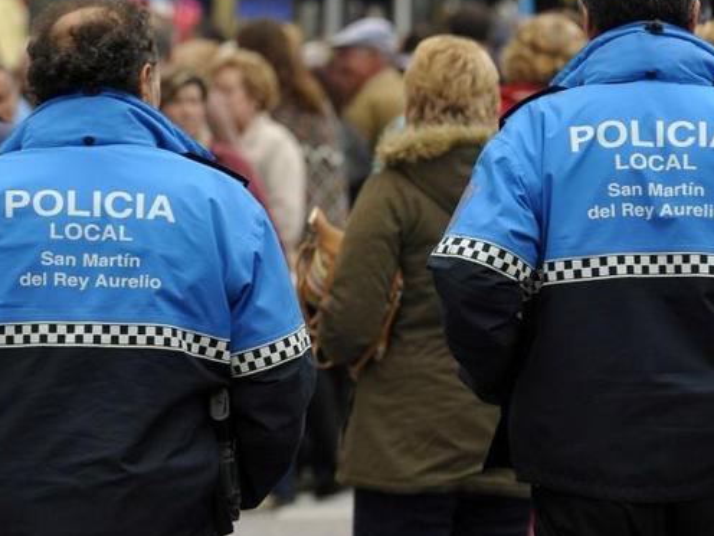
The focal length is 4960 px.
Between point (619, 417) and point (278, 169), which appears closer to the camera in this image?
point (619, 417)

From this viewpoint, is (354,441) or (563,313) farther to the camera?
(354,441)

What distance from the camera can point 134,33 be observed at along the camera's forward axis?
10040mm

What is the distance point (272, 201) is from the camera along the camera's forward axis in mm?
23011

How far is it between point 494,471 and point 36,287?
458 cm

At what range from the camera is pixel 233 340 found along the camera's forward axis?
32.0 ft

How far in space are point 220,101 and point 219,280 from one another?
44.0ft

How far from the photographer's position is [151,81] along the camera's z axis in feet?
33.6

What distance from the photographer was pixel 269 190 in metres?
23.1

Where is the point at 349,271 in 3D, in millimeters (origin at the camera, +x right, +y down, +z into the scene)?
(-22, 10, 13931)

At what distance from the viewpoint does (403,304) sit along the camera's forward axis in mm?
14105

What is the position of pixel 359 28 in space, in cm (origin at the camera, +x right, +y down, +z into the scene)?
(1, -138, 2846)

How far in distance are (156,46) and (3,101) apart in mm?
8032

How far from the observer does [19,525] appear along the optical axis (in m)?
9.46

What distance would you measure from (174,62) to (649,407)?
14.8m

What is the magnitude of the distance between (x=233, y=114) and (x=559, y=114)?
42.4 ft

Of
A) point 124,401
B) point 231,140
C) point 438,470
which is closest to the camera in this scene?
point 124,401

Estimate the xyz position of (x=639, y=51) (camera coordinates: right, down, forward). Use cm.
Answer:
(58, -45, 1023)

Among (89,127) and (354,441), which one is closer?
(89,127)

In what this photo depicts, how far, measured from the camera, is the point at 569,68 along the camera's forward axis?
34.4ft

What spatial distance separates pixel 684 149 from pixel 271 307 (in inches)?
35.6

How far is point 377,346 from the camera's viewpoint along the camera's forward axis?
46.4 feet

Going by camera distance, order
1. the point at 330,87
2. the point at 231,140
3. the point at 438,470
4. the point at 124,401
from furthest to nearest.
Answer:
the point at 330,87
the point at 231,140
the point at 438,470
the point at 124,401
